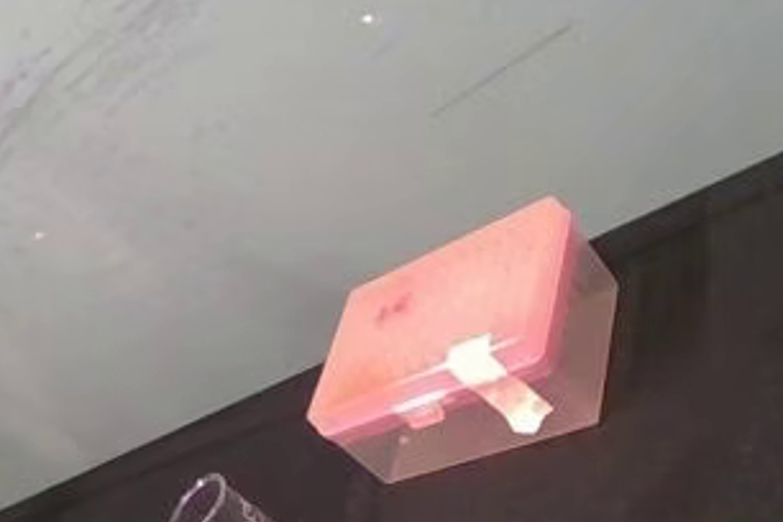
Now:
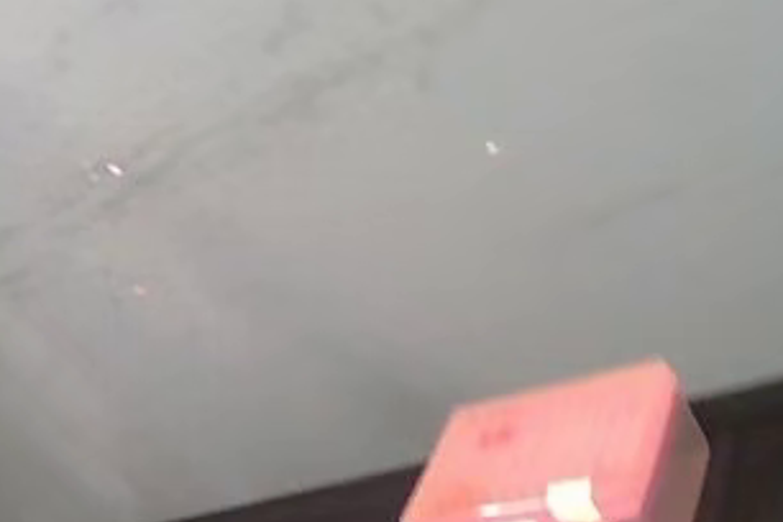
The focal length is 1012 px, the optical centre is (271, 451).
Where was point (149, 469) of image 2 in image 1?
[89, 420]
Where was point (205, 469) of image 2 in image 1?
[145, 410]
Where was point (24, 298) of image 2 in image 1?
out of view
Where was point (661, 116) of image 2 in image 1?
out of view
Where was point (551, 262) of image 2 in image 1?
[450, 132]
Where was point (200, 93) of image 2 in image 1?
[56, 12]
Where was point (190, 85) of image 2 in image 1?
[44, 5]
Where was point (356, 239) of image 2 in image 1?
[248, 142]
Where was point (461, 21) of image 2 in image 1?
out of view
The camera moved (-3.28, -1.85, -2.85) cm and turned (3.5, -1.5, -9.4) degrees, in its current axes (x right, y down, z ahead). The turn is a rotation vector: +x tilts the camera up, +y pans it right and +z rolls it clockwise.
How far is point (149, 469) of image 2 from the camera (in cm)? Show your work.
In image 1: (89, 420)
Lens distortion: small
Corrected for the turn = (89, 420) rotated by (-3.5, 1.5, 9.4) degrees = (119, 455)
Disparity in x = 119 - 149 = -30 px
Pixels from centre = 119 - 271 = -152 px
Depth = (focal length * move right - pixels from centre * move ahead) / disparity = (1012 * (-3.28) - (-152) * (-2.85)) / (-30) = (-3319.36 - 433.2) / (-30) = -3752.56 / (-30) = 125.1 cm
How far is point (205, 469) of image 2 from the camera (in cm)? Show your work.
In image 1: (145, 410)
Lens distortion: small
Corrected for the turn = (145, 410) rotated by (-3.5, 1.5, 9.4) degrees = (175, 454)
Disparity in x = 175 - 205 = -30 px
Pixels from centre = 175 - 271 = -96 px
Depth = (focal length * move right - pixels from centre * move ahead) / disparity = (1012 * (-3.28) - (-96) * (-2.85)) / (-30) = (-3319.36 - 273.6) / (-30) = -3592.96 / (-30) = 119.8 cm
